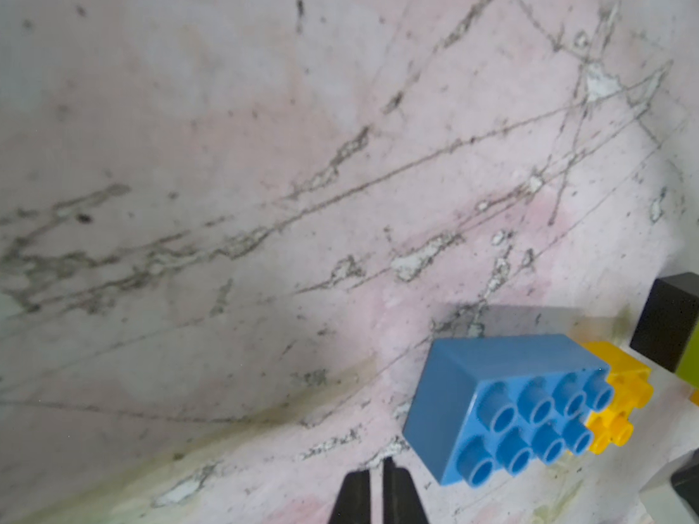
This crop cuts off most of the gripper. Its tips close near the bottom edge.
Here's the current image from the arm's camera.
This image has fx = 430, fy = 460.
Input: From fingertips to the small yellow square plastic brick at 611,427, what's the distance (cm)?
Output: 10.1 cm
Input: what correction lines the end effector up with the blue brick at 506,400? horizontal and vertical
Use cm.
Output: right: 3.2 cm; up: 1.0 cm
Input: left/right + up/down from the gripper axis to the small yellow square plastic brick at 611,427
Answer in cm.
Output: right: 8.3 cm; down: 3.1 cm
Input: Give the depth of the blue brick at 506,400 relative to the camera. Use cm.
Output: 10.6 cm
